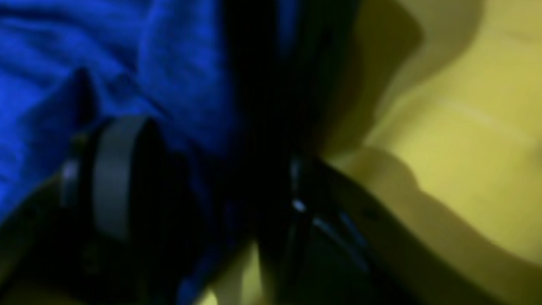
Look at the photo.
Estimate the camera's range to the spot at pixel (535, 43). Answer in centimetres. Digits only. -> 10.6
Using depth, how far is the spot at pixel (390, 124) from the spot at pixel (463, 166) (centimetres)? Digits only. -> 2.0
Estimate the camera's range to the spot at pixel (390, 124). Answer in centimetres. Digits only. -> 11.8
